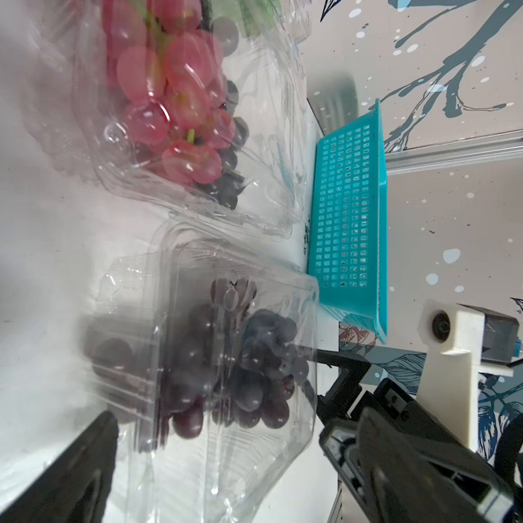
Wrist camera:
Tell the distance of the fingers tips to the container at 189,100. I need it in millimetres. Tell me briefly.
Something like 111mm.

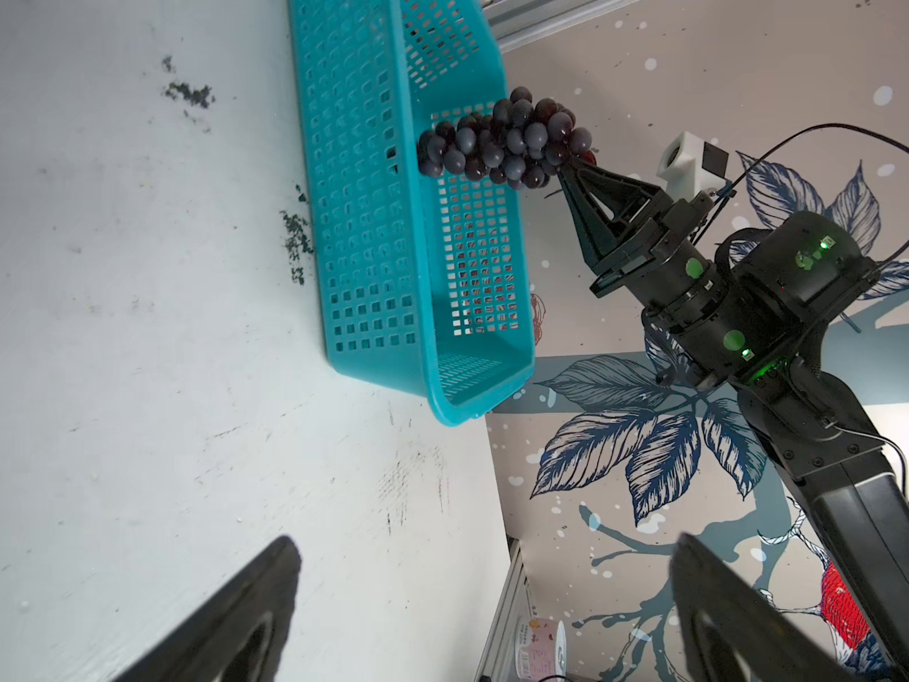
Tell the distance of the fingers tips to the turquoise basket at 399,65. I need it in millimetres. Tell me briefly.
Something like 231mm.

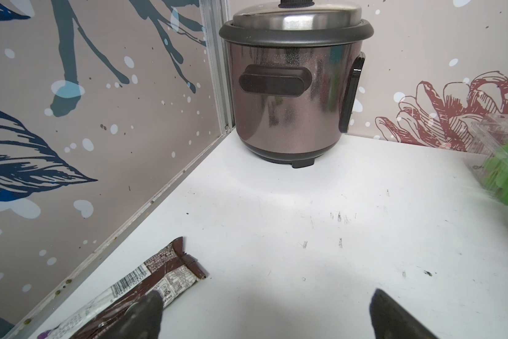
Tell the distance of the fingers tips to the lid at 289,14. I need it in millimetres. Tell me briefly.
Something like 250mm.

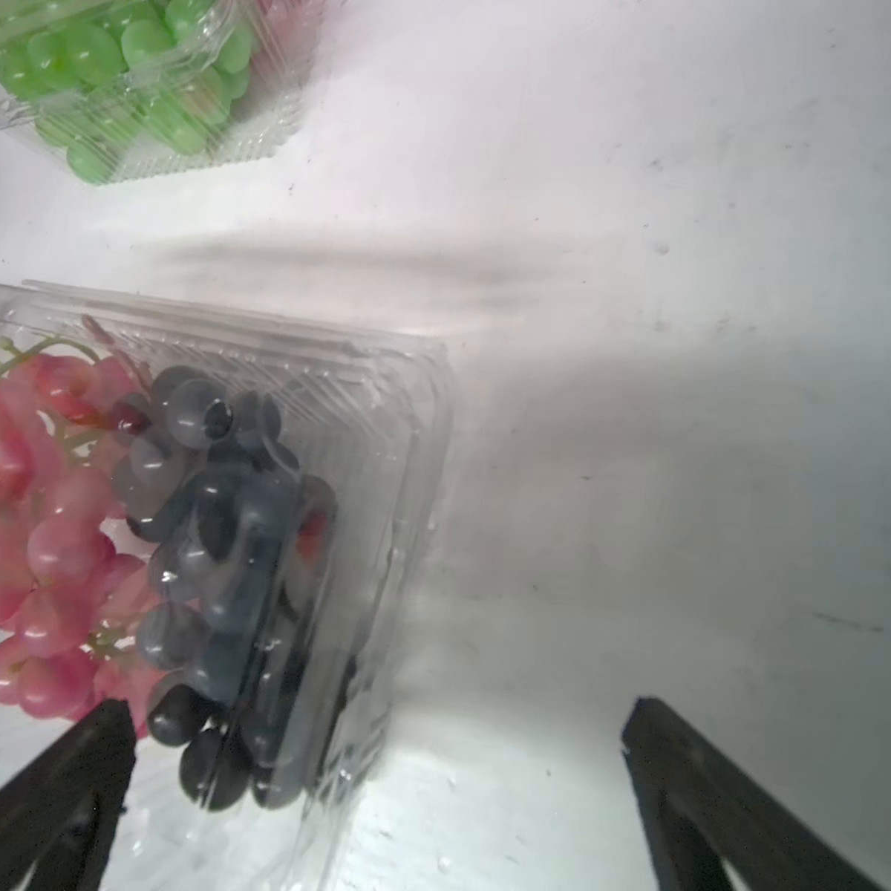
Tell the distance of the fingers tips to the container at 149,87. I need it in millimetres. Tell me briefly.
Something like 212mm.

